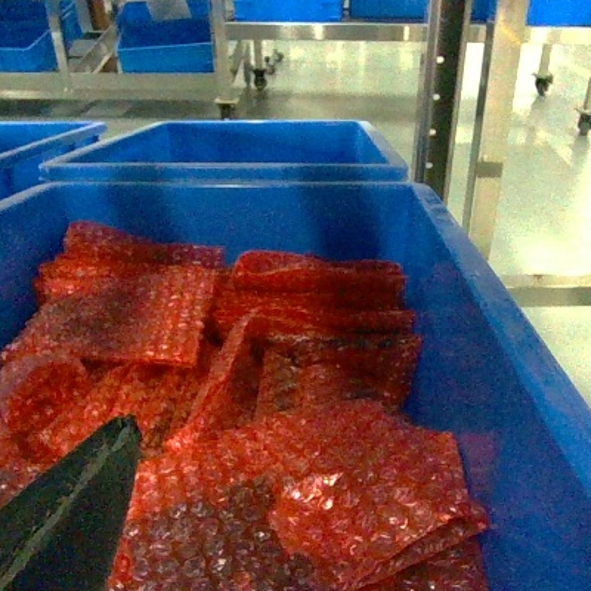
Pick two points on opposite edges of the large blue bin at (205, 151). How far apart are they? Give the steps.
True span: about 34.8 cm
Edges: (76, 151), (395, 151)
Apparent span = 395 - 76 = 319 px
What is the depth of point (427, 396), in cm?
38.9
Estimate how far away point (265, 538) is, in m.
0.24
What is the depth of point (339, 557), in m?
0.23
